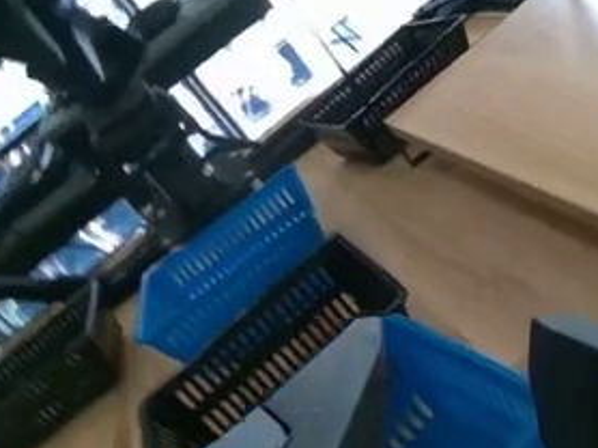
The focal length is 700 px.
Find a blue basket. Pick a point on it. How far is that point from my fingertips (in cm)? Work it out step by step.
Where the fingertips would meet: pixel (466, 345), depth: about 10.9 cm
Blue basket: pixel (237, 255), depth: about 57.1 cm
Ahead = object depth - fingertip depth = 57.1 - 10.9 = 46.2 cm
Right of the fingertips: about -14.3 cm
Down from the fingertips: about 0.5 cm
Total distance = sqrt(ahead^2 + right^2 + down^2) = sqrt(46.2^2 + (-14.3)^2 + 0.5^2) = 48.4 cm
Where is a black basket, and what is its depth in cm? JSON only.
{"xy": [336, 289], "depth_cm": 44.5}
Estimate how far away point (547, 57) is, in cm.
47.0
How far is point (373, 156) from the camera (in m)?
0.60
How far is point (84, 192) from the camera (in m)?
1.05
